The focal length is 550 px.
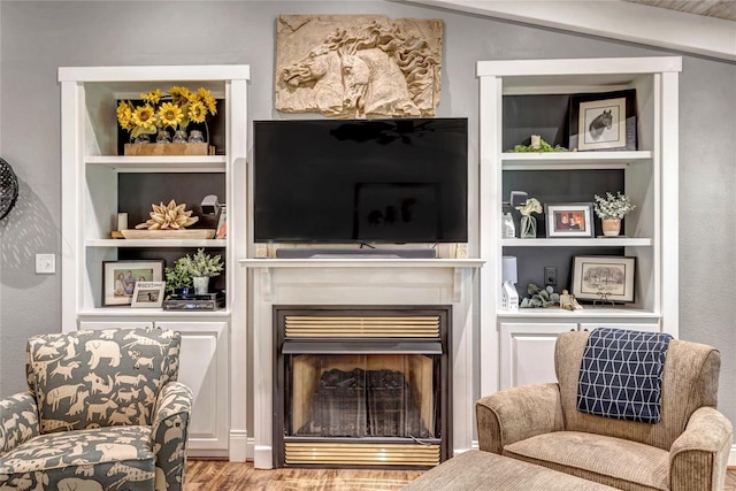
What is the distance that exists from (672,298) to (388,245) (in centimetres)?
160

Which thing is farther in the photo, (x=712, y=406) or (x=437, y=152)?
(x=437, y=152)

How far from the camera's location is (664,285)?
119 inches

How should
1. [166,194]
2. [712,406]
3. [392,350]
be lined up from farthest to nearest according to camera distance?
1. [166,194]
2. [392,350]
3. [712,406]

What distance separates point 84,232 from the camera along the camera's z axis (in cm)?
317

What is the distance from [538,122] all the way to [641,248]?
966 millimetres

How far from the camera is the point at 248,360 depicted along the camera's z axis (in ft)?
10.2

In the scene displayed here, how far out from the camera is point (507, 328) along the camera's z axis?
305 centimetres

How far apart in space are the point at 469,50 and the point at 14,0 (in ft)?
8.73

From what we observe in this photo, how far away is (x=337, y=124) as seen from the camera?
3.00 meters

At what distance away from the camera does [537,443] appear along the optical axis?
7.12 ft

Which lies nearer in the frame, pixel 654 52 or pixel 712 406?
pixel 712 406

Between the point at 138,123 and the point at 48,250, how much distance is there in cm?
91

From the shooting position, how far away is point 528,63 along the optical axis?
9.98ft

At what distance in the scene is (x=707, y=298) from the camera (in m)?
3.07

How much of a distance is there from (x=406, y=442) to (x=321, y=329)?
0.77 metres

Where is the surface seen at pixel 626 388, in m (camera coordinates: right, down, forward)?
(1.09, 0.60, 2.30)

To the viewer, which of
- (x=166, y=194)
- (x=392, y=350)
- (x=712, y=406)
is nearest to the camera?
(x=712, y=406)

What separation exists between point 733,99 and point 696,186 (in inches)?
20.6

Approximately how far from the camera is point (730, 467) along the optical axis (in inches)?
119

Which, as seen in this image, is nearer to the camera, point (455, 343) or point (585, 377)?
point (585, 377)

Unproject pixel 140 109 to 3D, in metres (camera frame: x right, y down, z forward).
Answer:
(-1.30, -0.78, 3.12)

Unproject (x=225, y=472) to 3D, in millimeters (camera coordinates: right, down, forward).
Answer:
(-778, 1240, 2986)
